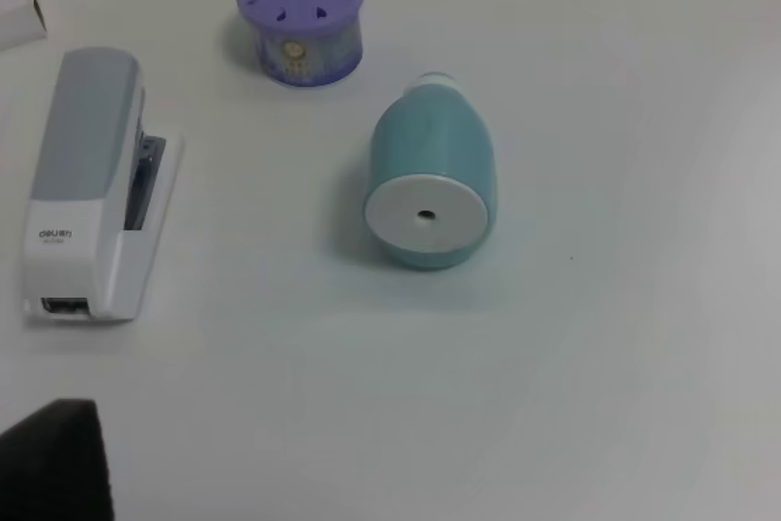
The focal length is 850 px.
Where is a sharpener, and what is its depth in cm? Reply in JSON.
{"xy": [430, 180], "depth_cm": 38.9}
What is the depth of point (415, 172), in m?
0.386
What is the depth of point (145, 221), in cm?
43.6
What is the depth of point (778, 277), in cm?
45.3
